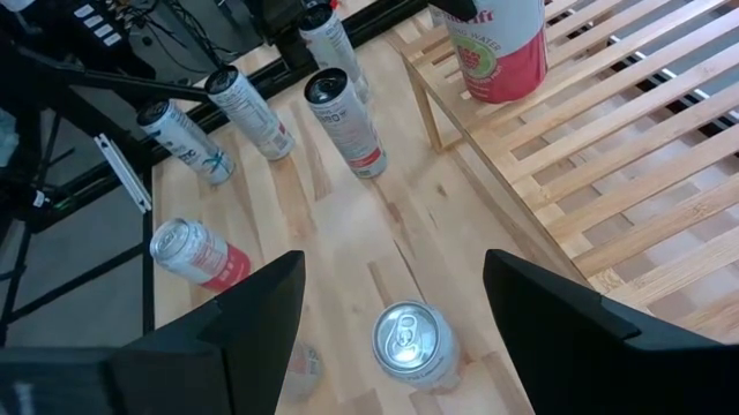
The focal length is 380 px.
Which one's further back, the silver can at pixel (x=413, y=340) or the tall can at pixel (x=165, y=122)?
tall can
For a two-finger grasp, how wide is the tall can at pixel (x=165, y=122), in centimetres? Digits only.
5.5
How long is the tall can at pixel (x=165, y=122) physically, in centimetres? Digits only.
15.8
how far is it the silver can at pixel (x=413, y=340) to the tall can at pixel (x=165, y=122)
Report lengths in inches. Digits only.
17.7
